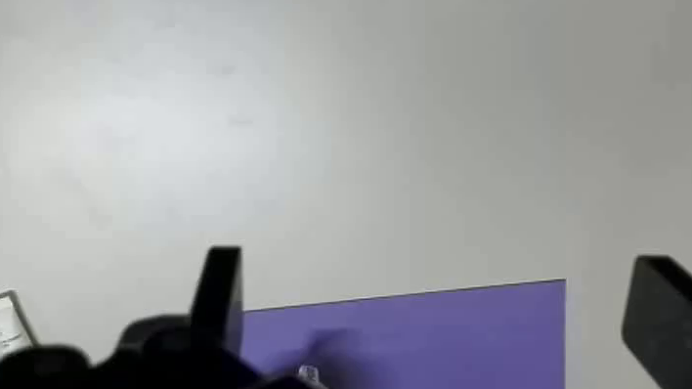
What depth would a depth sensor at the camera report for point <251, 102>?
528 millimeters
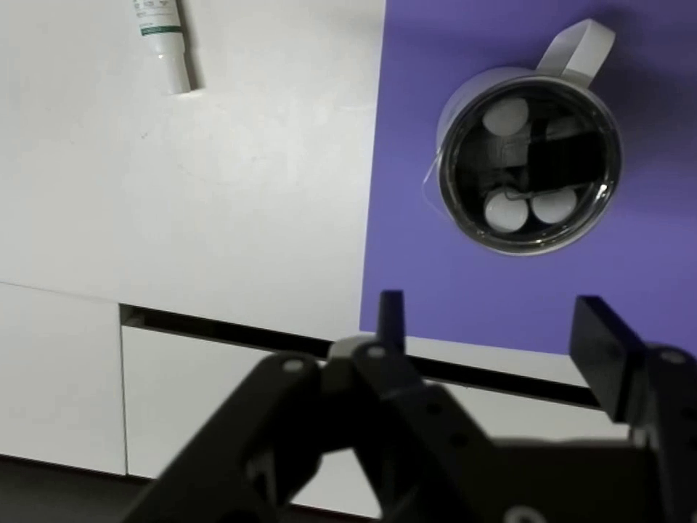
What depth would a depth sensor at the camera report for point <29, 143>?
383 millimeters
